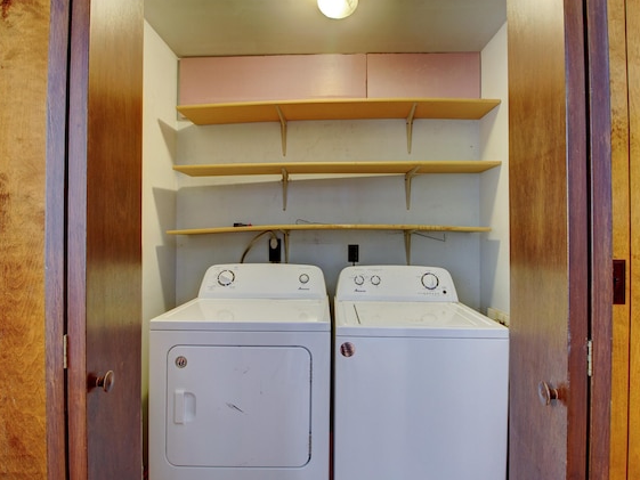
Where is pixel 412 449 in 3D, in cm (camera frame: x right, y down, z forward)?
(38, 86, 134)

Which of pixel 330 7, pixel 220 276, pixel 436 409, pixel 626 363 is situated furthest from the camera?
pixel 220 276

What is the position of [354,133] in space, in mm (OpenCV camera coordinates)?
(233, -710, 2203)

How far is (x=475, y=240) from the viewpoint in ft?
7.07

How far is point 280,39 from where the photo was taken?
2004 mm

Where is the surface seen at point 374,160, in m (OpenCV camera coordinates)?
(0.37, -0.53, 2.19)

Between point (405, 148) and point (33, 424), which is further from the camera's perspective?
point (405, 148)

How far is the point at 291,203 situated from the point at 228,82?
884mm

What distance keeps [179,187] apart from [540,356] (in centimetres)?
222

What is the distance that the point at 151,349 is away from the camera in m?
1.41

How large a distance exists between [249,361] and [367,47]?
1939 millimetres

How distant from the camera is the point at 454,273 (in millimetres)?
2158

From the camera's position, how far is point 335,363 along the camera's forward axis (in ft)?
4.49

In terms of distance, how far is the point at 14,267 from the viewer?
2.20 feet

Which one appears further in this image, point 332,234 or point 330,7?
point 332,234

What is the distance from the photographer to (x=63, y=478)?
0.63m

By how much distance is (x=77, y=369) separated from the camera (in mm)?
627

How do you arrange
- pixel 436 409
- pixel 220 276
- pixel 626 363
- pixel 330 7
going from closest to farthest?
pixel 626 363 < pixel 436 409 < pixel 330 7 < pixel 220 276

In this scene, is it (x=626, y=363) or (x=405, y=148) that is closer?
(x=626, y=363)

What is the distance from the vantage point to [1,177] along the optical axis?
0.68 metres

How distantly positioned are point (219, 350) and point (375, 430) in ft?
2.37

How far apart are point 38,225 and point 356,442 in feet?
4.30

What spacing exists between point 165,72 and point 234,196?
0.86 m
